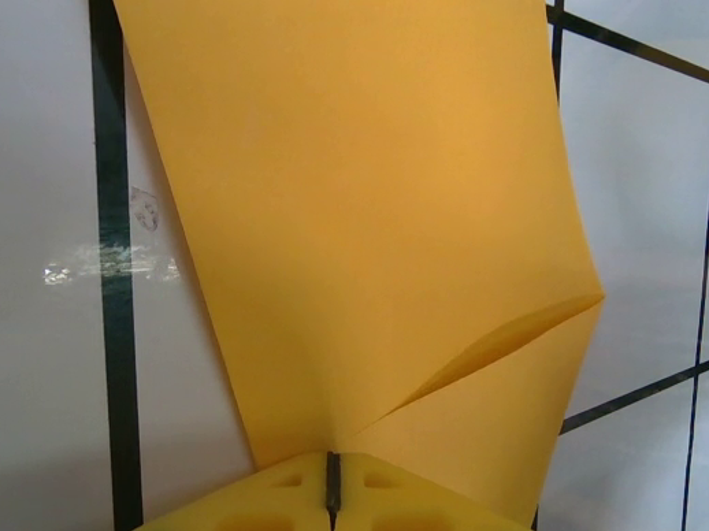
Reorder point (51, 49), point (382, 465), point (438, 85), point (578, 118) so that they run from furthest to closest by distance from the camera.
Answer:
point (578, 118)
point (438, 85)
point (382, 465)
point (51, 49)

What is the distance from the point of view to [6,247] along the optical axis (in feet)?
0.20

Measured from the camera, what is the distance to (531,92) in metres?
0.12

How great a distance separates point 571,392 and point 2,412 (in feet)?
0.42

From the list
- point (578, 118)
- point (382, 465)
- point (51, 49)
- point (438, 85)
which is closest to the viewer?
point (51, 49)

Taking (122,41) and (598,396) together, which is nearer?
(122,41)

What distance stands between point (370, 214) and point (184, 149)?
0.114 ft

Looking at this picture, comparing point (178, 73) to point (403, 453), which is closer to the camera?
point (178, 73)

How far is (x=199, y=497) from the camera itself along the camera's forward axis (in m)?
0.08

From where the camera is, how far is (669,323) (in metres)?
0.18

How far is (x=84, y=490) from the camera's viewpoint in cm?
6.8

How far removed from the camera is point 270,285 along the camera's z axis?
8.4 cm

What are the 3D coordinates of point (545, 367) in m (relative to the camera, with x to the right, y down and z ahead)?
(0.046, 0.025, 0.132)

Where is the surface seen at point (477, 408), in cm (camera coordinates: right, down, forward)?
(2.6, 3.0, 11.5)

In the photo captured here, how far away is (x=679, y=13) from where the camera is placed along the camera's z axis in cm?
16.5

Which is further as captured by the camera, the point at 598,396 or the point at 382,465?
the point at 598,396

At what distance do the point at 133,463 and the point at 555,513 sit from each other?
118 mm

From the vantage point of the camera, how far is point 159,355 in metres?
0.07

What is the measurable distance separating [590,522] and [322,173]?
0.14 meters

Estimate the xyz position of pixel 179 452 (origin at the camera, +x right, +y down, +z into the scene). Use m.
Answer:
(-0.025, 0.027, 0.077)

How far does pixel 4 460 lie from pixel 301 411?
4.3 centimetres

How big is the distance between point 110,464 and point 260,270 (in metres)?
0.03

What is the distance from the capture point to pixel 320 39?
0.09 m
